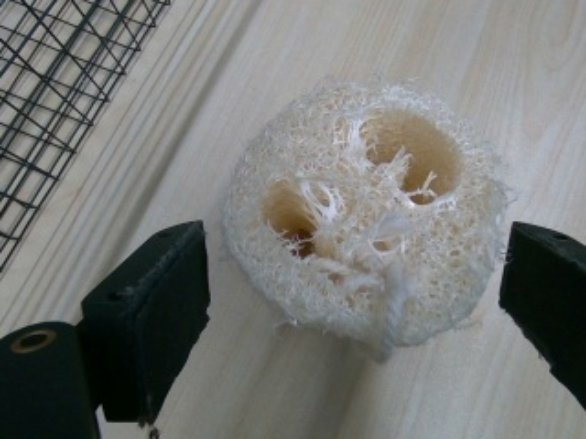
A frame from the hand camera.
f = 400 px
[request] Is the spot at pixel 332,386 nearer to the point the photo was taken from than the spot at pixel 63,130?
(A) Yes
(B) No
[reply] (A)
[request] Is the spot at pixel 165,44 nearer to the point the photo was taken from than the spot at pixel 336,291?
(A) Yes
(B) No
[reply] (B)
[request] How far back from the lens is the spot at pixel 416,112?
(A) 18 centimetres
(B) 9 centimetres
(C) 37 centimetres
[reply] (B)
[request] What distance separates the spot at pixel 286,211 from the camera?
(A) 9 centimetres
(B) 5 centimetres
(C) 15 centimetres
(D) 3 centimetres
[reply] (A)
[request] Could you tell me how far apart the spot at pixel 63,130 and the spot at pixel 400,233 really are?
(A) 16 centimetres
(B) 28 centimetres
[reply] (A)
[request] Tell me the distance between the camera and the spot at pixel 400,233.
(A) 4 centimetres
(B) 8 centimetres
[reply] (B)
